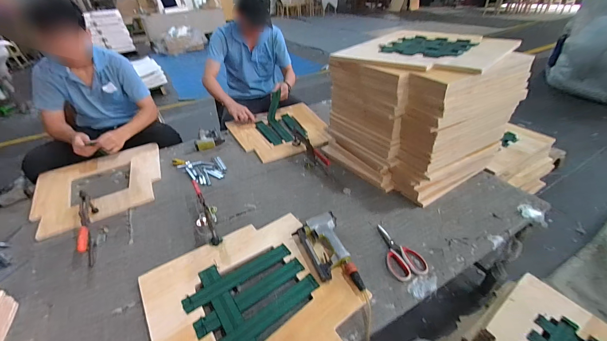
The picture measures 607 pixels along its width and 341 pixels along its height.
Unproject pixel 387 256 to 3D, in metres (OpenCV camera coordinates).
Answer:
(0.237, 0.243, 0.758)

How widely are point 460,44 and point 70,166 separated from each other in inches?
66.59

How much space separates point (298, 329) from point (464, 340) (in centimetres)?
77.5

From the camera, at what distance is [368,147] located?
0.983 metres

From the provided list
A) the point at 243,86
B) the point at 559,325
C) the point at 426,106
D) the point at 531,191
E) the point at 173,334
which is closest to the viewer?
the point at 173,334

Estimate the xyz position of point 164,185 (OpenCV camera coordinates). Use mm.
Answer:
(-570, 63, 1097)

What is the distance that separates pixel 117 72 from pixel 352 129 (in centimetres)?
122.3

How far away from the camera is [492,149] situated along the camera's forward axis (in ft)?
3.135

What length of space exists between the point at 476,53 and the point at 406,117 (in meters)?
0.273

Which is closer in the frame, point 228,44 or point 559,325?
point 559,325

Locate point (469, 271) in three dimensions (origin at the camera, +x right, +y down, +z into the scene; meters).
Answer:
(0.750, 0.456, 1.208)

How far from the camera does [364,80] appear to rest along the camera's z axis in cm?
87.9

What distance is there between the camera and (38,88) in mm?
1265

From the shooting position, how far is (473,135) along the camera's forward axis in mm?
838

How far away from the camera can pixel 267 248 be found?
795 millimetres

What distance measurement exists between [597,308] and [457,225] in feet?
2.798

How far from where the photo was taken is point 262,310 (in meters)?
0.653

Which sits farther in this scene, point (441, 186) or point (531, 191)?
point (531, 191)

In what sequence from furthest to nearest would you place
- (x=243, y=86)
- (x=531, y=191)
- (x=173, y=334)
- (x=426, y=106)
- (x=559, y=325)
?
(x=243, y=86) > (x=531, y=191) > (x=559, y=325) > (x=426, y=106) > (x=173, y=334)

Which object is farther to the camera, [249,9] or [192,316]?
[249,9]

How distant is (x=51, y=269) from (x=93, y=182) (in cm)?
45.7

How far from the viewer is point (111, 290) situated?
0.734 meters

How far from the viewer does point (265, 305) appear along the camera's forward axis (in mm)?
664
